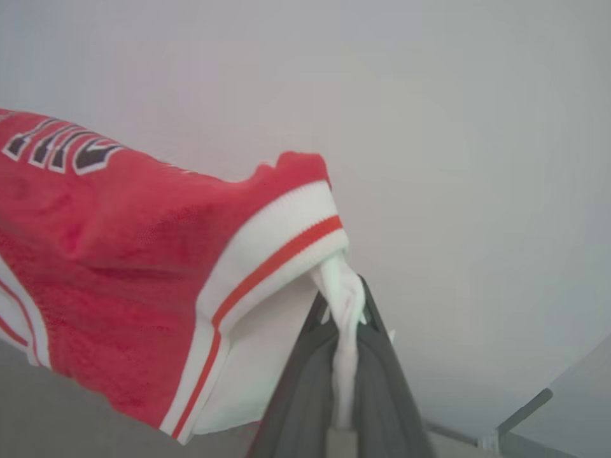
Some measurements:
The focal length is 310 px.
From where the picture was taken, the spot at (370, 158) is about 26.2 cm away.
In camera coordinates, the spot at (207, 119) has a depth of 27.3 cm.
The spot at (438, 81) is at a depth of 21.6 cm.
The spot at (457, 205) sits 28.1 cm from the camera.
From the viewpoint of this photo, the spot at (266, 80) is 24.4 cm away.
